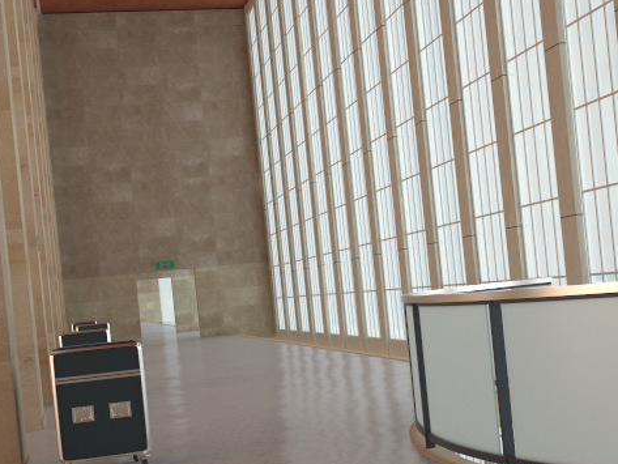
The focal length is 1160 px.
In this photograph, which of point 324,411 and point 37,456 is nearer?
point 37,456

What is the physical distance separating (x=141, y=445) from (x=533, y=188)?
46.0 feet

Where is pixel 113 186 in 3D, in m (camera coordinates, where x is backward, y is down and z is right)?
(-61.45, -2.34, -10.06)

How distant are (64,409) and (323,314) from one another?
35718 mm

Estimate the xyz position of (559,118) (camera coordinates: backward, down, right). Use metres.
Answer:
(-23.48, -2.34, 5.15)

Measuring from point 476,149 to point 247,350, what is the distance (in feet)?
51.2

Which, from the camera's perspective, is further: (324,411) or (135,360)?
(324,411)

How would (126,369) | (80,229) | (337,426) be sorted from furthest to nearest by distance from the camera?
(80,229), (337,426), (126,369)

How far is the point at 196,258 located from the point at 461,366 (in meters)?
51.0

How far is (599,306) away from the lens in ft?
30.6

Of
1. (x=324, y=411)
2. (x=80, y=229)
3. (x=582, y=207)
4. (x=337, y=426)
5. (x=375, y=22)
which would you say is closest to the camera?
(x=337, y=426)

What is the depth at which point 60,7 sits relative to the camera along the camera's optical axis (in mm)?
60285

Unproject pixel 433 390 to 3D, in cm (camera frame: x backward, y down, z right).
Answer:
(-1257, 173, 136)

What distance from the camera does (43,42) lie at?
61.3 metres

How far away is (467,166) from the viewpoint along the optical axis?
29612 mm

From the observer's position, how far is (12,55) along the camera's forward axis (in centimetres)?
2735

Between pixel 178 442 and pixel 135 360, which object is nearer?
pixel 135 360

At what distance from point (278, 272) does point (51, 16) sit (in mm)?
17401

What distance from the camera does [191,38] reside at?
62.7 meters

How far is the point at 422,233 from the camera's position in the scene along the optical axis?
112ft

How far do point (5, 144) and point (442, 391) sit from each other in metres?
11.3

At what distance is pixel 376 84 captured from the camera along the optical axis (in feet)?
124

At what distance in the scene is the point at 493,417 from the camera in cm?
1087
